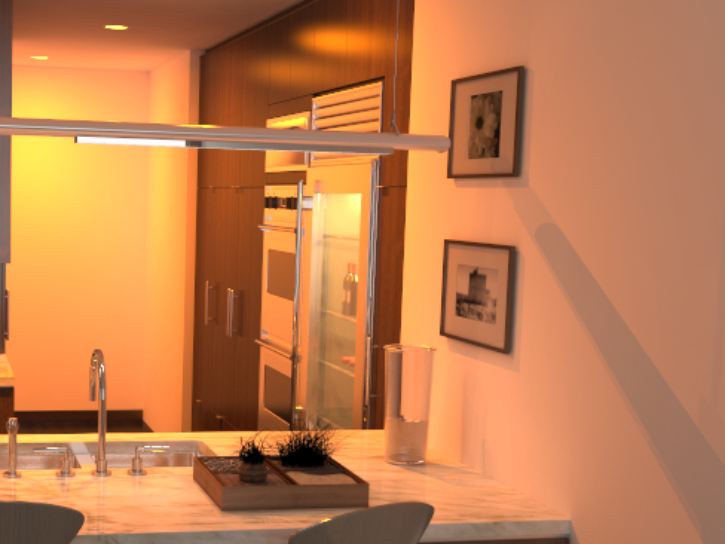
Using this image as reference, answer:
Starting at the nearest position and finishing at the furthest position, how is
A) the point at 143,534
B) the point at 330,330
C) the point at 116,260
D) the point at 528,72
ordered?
1. the point at 143,534
2. the point at 528,72
3. the point at 330,330
4. the point at 116,260

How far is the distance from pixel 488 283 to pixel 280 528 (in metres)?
1.08

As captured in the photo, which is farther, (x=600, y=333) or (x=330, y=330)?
(x=330, y=330)

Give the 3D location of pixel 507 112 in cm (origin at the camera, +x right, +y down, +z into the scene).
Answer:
(40, -44, 373)

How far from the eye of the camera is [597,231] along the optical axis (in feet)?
10.7

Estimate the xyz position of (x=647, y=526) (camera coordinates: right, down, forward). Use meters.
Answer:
(0.64, 0.57, 3.00)

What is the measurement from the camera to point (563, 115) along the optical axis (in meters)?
3.44

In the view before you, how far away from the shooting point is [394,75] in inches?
188

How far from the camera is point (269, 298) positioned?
21.0 ft

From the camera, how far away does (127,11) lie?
21.4 feet

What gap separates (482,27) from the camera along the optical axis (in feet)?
13.0

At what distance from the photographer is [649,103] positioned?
304 centimetres

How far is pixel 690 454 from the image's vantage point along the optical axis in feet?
9.33

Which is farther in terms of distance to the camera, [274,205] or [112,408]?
[112,408]

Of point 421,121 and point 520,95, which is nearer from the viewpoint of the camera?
point 520,95

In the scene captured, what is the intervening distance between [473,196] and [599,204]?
2.53ft

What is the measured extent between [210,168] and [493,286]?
4313mm

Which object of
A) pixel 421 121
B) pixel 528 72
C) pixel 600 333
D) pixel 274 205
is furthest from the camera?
pixel 274 205

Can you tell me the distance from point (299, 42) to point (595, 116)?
2919 mm

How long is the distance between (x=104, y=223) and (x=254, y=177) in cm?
320

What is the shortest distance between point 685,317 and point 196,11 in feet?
13.6

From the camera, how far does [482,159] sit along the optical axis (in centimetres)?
389

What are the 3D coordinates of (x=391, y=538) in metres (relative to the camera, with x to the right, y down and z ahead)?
(0.06, 0.58, 2.87)
